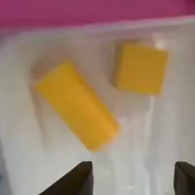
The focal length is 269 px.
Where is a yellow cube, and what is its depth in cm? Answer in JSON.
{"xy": [140, 67], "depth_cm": 17.7}
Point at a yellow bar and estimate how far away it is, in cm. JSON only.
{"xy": [77, 104], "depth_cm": 18.0}
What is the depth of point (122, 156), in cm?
22.2
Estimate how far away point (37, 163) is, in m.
0.220
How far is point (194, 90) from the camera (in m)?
0.211
